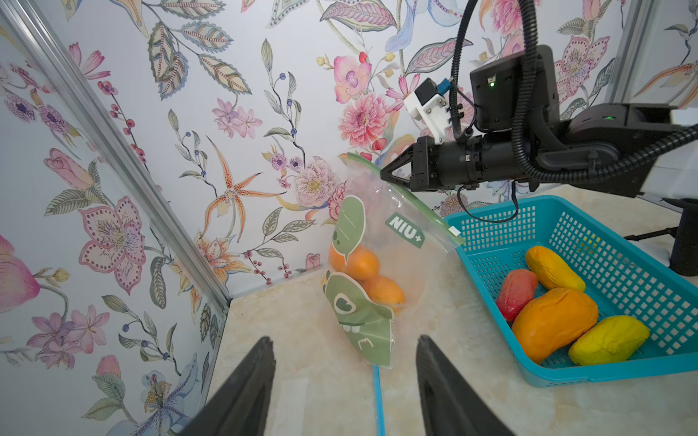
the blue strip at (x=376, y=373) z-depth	43.8 centimeters
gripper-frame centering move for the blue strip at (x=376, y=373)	5.5 centimeters right, 35.0 centimeters down
